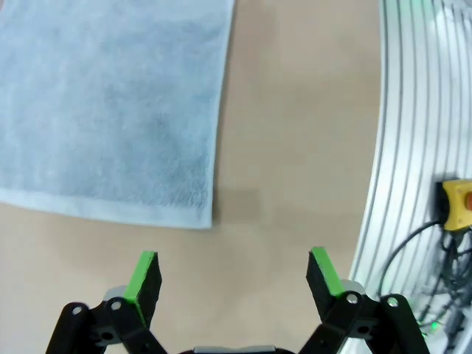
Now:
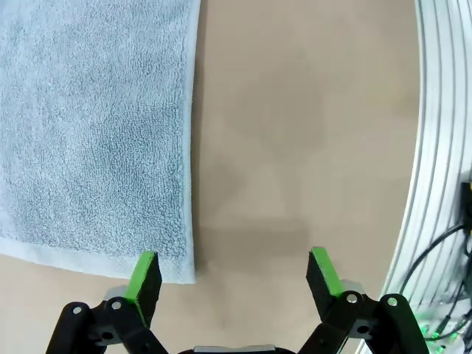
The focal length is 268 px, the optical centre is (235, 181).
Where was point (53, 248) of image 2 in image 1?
[95, 201]
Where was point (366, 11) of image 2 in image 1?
[341, 38]
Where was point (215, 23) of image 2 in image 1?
[239, 44]
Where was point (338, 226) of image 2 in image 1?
[318, 187]
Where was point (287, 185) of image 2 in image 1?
[282, 155]
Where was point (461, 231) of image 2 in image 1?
[437, 226]
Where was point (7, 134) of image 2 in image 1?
[67, 107]
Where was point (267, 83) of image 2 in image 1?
[271, 85]
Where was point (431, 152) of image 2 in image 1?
[405, 154]
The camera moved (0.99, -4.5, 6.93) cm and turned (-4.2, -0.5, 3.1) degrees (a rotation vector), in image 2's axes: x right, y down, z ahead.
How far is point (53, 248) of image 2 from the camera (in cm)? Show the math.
In image 1: (95, 201)
Lens distortion: too large to triangulate
Depth by eye ~ 17.6 cm
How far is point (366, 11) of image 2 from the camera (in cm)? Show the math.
In image 1: (341, 38)
Lens distortion: too large to triangulate
Depth by eye ~ 13.5 cm
